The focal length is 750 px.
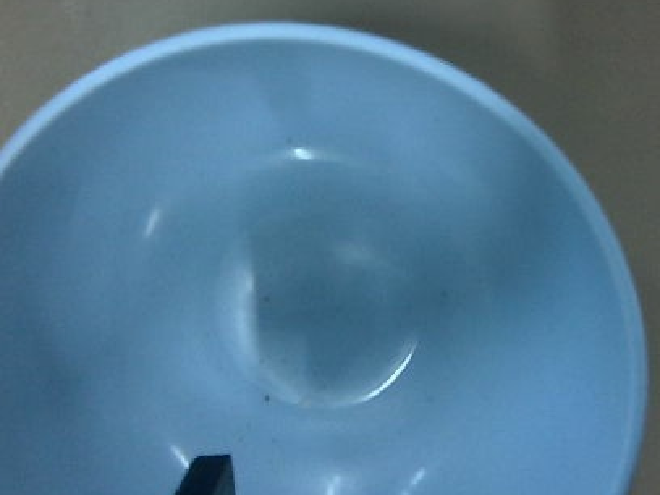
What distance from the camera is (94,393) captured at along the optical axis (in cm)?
18.2

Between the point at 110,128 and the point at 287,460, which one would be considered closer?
the point at 110,128

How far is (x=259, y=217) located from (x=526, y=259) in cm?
6.5

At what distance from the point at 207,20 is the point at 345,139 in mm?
43

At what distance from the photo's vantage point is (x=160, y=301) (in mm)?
188

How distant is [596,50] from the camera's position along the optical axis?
170mm

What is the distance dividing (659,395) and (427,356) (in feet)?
0.197

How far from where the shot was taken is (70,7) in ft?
0.591

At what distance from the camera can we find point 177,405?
0.631 feet

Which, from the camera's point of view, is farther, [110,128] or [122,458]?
[122,458]

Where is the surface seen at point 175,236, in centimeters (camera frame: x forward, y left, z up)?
(18.4, 3.7, 0.3)

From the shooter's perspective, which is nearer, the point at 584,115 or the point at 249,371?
the point at 584,115

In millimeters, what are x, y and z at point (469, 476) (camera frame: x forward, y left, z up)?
(182, -34, -55)

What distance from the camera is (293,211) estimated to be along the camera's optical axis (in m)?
0.185

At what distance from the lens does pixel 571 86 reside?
0.565ft

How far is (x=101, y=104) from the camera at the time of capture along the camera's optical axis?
159 mm

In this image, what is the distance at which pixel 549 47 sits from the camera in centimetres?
17.1

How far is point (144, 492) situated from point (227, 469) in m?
0.055

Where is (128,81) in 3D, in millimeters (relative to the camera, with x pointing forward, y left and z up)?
(158, 42, 35)
